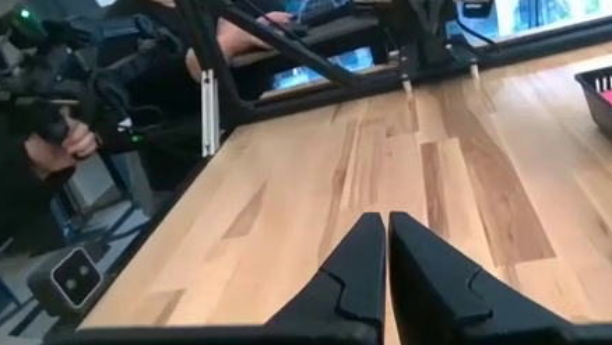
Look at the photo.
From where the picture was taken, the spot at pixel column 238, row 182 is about 0.60 m away.
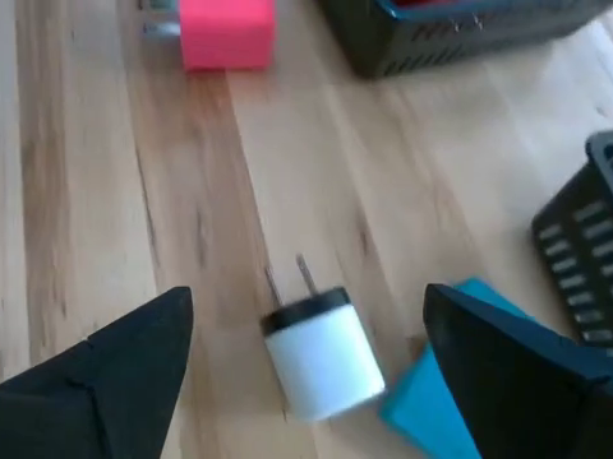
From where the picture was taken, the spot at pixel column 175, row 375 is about 0.09 m away.
